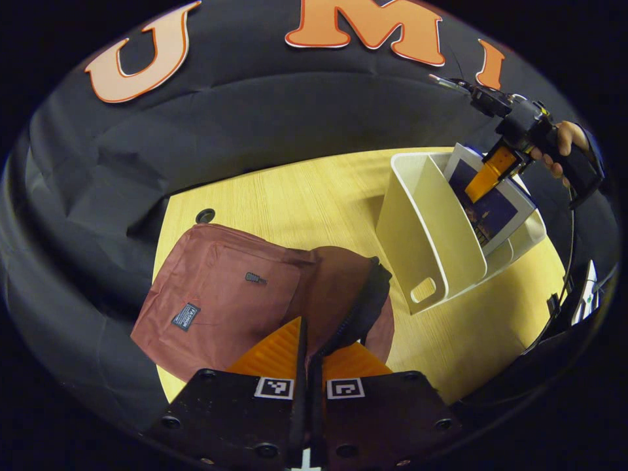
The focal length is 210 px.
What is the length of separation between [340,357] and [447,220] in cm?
32.1

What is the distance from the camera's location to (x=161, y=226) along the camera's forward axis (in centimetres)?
50.6

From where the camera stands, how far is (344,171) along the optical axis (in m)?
0.540

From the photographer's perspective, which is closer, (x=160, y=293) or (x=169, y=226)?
(x=160, y=293)

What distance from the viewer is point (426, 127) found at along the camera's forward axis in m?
0.494

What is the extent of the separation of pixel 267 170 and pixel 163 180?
0.985ft

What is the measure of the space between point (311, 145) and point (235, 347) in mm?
526

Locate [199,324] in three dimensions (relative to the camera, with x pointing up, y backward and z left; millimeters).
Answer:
(-151, -253, 170)

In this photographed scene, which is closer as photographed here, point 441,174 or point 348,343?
point 348,343

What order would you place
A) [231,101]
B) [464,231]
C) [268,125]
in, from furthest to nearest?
[268,125] → [231,101] → [464,231]

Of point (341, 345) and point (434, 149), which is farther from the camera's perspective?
point (434, 149)

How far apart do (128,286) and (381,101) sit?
90.7cm

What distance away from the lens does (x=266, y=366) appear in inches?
3.08

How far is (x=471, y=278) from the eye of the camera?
0.831ft

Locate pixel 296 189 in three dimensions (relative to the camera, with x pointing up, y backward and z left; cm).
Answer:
(13.1, -50.8, 4.2)

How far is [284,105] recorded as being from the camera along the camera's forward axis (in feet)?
1.168

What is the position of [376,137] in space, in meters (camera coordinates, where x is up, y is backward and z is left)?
(0.317, -0.515, -0.180)

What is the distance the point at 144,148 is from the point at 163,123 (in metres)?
0.089

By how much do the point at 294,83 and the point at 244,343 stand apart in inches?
20.64

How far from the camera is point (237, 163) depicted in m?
0.484

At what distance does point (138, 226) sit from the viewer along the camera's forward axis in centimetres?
44.2

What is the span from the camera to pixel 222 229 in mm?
321

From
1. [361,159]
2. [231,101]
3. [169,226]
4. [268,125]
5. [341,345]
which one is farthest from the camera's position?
[361,159]
